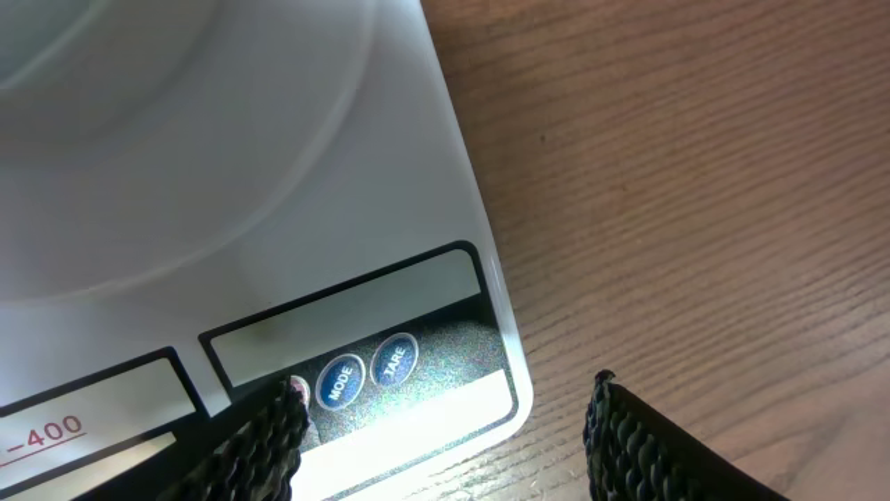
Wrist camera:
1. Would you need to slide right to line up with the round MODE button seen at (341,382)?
no
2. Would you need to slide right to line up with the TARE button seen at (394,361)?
no
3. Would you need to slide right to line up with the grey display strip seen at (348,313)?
no
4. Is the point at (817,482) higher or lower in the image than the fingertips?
The point at (817,482) is lower in the image.
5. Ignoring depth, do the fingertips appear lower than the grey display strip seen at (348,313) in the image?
Yes.
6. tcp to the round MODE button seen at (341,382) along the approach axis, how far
That'd be 1.6 cm.
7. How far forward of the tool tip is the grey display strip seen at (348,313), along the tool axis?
The grey display strip seen at (348,313): 2.1 cm.
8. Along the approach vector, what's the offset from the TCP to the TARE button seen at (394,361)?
About 2.0 cm.
